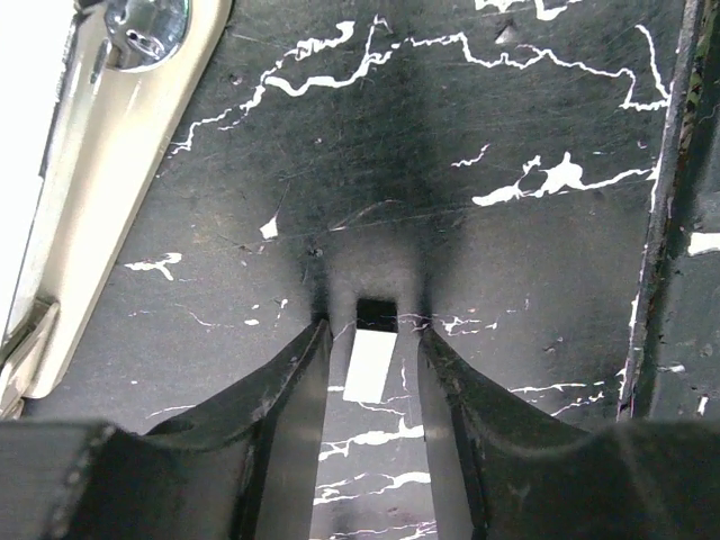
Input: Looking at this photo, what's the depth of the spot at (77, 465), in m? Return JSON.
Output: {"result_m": 0.035}
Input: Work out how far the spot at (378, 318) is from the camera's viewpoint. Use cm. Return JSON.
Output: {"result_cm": 14.6}
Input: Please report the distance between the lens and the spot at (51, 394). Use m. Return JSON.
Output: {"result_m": 0.172}
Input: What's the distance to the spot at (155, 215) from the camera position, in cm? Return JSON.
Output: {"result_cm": 12.5}
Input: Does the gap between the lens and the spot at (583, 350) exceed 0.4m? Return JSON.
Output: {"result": false}
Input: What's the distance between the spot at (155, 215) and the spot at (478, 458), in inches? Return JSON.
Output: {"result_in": 3.9}
